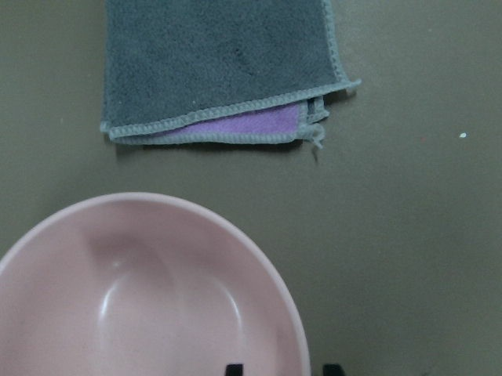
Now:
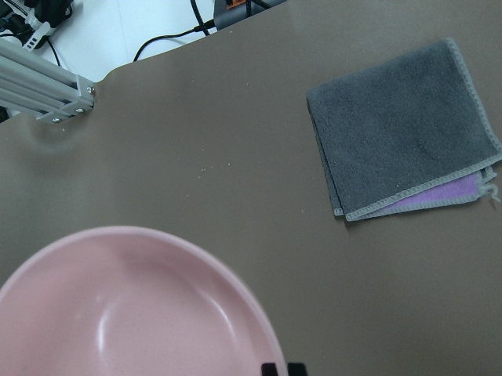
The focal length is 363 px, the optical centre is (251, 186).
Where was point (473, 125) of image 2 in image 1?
[313, 37]
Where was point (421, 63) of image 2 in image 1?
out of view
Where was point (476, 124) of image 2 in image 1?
[317, 36]
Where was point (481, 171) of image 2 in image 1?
[309, 103]
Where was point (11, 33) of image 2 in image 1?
out of view
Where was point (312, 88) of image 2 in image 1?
out of view
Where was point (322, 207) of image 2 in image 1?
[90, 118]
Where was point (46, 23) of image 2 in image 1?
out of view
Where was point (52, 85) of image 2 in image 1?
out of view
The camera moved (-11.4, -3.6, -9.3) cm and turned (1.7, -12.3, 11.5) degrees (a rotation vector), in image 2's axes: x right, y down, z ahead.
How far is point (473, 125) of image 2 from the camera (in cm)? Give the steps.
Same point in image 1: (313, 37)
Lens distortion: small
With the camera's turn undone = (313, 37) rotated by (-1.7, 12.3, -11.5) degrees = (364, 24)
Disparity in x = 364 − 473 = -109 px
Pixels from centre = 364 − 251 = 113 px
Depth = (focal length × move right − pixels from centre × move ahead) ÷ disparity = (363 × (-11.4) − 113 × (-9.3)) ÷ (-109) = (-4138.2 − (-1050.9)) ÷ (-109) = -3087.3 ÷ (-109) = 28.3 cm
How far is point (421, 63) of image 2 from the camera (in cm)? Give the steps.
Same point in image 1: out of view, so can't triangulate
Estimated depth ≈ 29.0 cm
